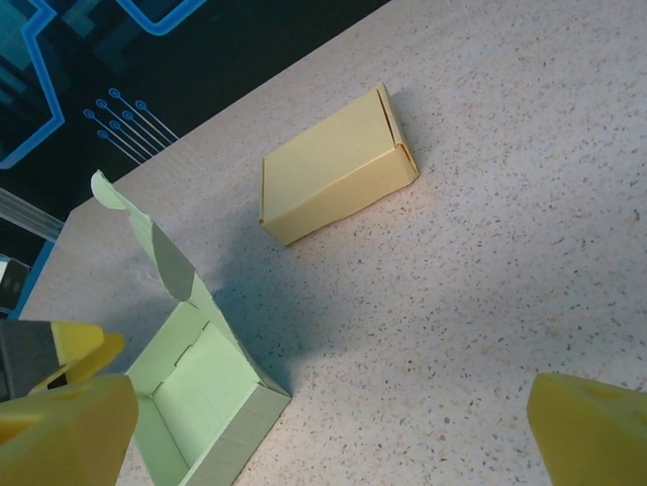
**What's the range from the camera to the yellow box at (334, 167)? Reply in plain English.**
It's roughly 356mm from the lens.

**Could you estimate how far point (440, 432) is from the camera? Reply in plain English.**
It's roughly 236mm from the lens.

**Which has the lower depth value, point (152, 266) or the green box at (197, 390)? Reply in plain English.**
I'd say the green box at (197, 390).

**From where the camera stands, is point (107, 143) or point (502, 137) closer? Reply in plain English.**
Pretty sure it's point (502, 137).

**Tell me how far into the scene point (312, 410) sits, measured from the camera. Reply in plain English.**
Looks like 291mm.

